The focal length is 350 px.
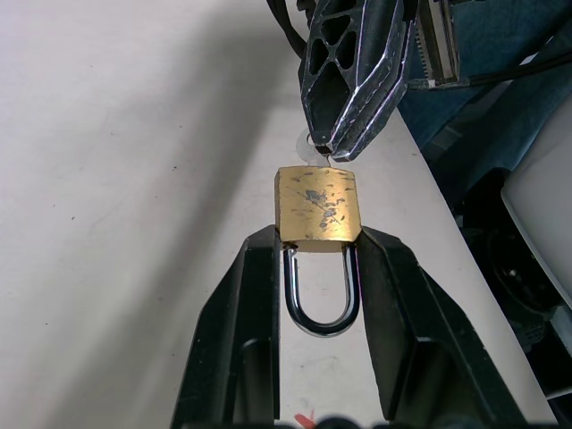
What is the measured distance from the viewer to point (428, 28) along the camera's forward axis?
125 millimetres

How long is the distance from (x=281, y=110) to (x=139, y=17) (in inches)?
4.43

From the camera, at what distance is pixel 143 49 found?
0.721 ft

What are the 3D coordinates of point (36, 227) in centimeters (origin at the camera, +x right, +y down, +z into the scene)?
(-10.1, 0.5, 14.1)

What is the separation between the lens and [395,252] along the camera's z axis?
0.081 meters

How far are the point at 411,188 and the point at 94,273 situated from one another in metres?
0.215

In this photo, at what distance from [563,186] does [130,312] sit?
263mm

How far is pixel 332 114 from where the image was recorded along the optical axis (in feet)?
0.321

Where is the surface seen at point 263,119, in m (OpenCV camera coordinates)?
(-0.015, -0.064, 0.233)

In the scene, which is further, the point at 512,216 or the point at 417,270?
the point at 512,216

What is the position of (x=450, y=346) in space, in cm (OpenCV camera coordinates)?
(2.9, 2.3, 6.1)

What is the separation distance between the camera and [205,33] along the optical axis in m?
0.253

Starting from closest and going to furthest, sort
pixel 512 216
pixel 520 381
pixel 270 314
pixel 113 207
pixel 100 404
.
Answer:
pixel 270 314 < pixel 100 404 < pixel 113 207 < pixel 520 381 < pixel 512 216

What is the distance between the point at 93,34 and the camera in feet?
0.683

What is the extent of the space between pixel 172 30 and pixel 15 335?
8.20 inches

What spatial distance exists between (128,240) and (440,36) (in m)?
0.149

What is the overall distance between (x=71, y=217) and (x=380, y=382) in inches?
5.41

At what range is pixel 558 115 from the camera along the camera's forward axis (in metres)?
0.231

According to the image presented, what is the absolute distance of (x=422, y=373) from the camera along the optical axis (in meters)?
0.065

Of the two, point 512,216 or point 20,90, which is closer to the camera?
point 20,90

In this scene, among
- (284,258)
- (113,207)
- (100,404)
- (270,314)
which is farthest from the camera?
(113,207)

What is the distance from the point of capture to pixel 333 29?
9.9cm

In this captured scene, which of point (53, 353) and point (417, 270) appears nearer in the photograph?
point (417, 270)
